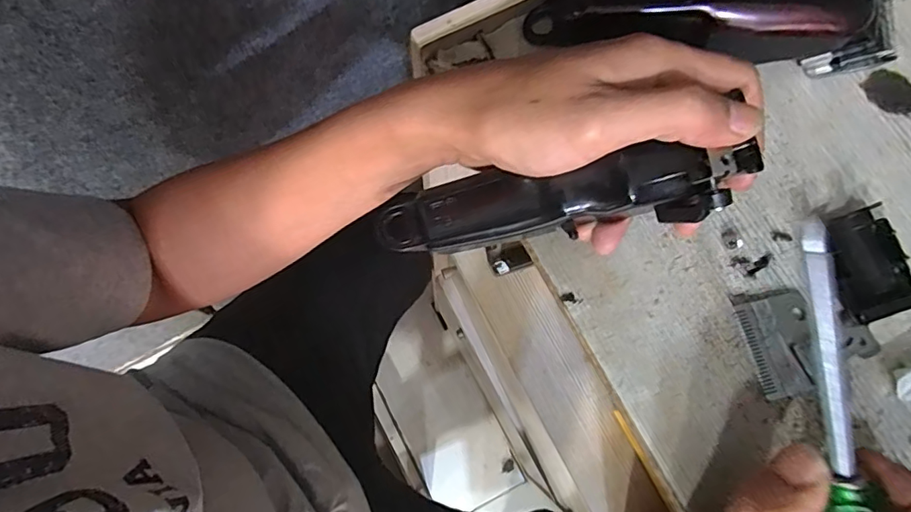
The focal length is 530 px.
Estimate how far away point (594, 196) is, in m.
0.242
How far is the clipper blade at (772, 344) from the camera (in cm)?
25.4
